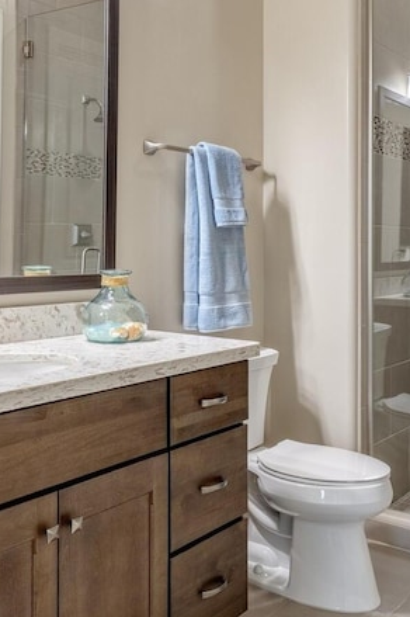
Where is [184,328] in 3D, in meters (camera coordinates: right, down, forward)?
(-0.07, 0.06, 2.43)

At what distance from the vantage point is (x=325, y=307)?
267 cm

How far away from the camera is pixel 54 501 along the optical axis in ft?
4.62

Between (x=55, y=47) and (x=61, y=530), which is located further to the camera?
(x=55, y=47)

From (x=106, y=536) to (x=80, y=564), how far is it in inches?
2.9

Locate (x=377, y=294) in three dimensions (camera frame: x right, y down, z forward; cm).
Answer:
(67, -6, 270)

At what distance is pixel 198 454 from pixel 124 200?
87 cm

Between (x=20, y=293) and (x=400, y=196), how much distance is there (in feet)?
5.09

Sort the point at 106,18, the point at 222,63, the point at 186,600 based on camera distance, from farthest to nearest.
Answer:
1. the point at 222,63
2. the point at 106,18
3. the point at 186,600

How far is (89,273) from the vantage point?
2.10 metres

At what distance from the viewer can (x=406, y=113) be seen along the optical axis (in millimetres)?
2745

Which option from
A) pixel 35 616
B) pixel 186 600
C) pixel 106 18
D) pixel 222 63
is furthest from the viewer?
pixel 222 63

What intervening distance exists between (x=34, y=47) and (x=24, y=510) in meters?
1.22

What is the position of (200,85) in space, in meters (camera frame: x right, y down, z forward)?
(-0.02, -0.80, 2.47)

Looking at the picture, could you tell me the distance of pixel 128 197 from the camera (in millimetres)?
2228

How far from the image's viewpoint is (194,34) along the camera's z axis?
2.43 m

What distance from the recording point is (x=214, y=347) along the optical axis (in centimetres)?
179

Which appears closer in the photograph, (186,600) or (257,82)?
(186,600)

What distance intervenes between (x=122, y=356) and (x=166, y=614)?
59 centimetres

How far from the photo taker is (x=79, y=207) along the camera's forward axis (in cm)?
207

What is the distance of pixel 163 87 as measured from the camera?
233 cm

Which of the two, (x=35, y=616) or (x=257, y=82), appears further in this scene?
(x=257, y=82)

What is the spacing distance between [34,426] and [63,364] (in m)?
0.35
